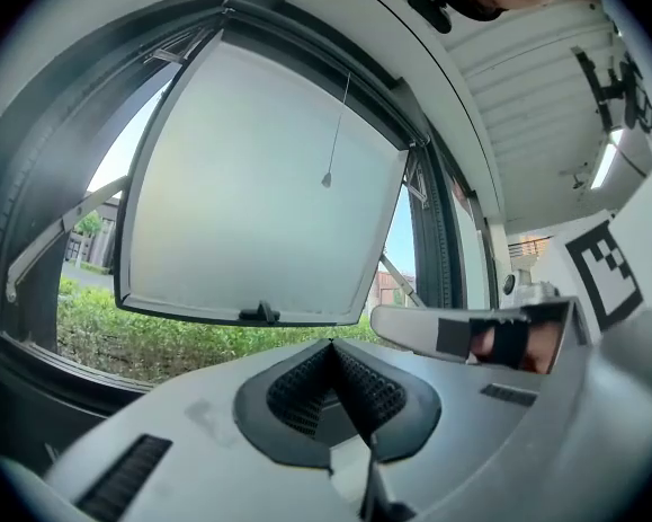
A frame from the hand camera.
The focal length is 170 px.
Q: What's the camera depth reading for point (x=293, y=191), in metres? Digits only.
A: 0.454
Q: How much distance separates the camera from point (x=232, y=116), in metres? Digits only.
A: 0.317
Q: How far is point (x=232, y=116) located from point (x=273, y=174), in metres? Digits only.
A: 0.188
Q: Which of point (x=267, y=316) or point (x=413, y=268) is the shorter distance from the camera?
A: point (x=267, y=316)
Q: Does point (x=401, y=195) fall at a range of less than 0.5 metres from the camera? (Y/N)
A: N
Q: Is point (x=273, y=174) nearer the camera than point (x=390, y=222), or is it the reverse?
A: point (x=273, y=174)
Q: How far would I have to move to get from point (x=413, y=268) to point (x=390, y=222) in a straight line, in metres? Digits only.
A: 0.201
